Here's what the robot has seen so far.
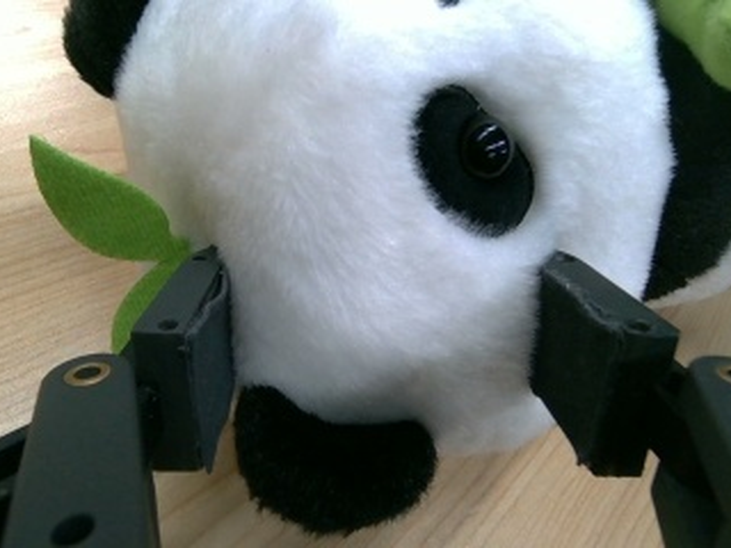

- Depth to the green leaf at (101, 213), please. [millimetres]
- Approximately 99mm
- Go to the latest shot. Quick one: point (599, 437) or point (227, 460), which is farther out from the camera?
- Point (227, 460)
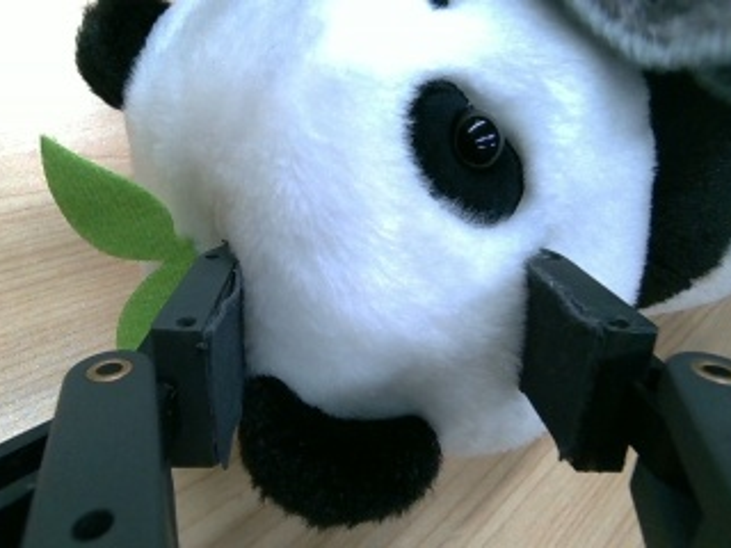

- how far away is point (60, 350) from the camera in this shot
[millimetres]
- Approximately 124mm
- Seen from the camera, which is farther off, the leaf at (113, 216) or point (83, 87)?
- Point (83, 87)
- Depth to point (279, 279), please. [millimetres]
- Approximately 79mm
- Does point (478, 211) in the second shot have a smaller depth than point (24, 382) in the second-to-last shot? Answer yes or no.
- Yes
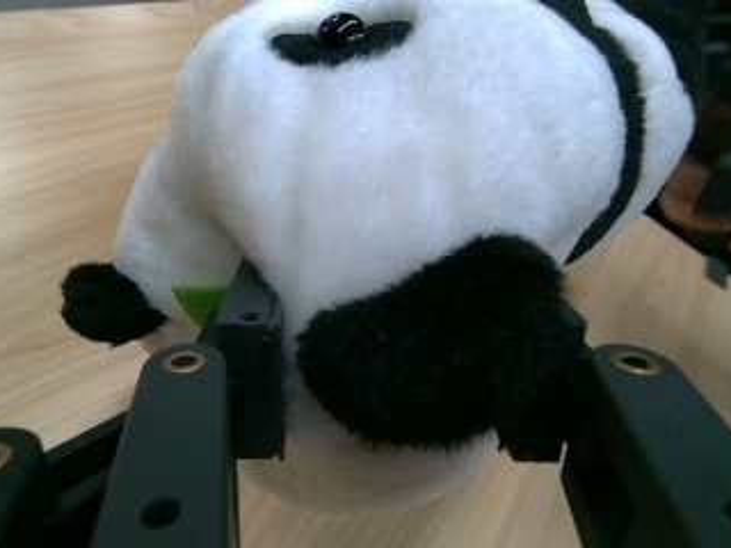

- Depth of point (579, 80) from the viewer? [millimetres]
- Approximately 94mm
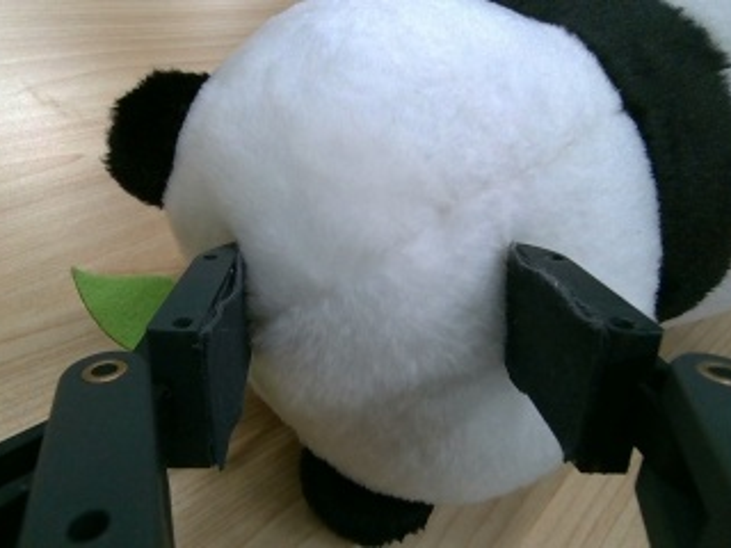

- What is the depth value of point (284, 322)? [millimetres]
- Approximately 96mm
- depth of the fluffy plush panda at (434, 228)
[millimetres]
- Approximately 90mm
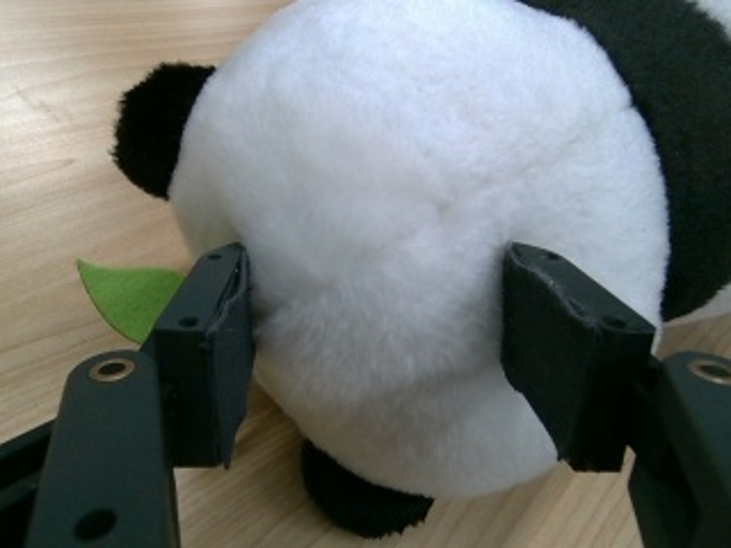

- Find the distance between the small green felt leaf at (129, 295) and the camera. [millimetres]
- Approximately 158mm
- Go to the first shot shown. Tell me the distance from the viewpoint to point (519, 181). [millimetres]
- Approximately 81mm
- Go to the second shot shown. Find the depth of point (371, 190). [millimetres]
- Approximately 81mm
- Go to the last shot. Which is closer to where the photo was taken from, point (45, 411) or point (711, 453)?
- Point (711, 453)
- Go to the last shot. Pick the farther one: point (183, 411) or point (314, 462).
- Point (314, 462)
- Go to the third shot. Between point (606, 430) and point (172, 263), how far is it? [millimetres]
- Approximately 97mm
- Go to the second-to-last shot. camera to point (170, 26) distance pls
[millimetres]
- Approximately 277mm
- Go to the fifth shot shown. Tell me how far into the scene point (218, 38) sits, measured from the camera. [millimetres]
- Approximately 283mm
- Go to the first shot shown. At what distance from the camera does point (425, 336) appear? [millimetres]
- Approximately 77mm
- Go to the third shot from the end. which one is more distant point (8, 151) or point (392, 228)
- Point (8, 151)
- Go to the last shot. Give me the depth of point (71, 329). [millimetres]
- Approximately 146mm
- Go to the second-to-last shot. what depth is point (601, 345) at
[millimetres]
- Approximately 68mm
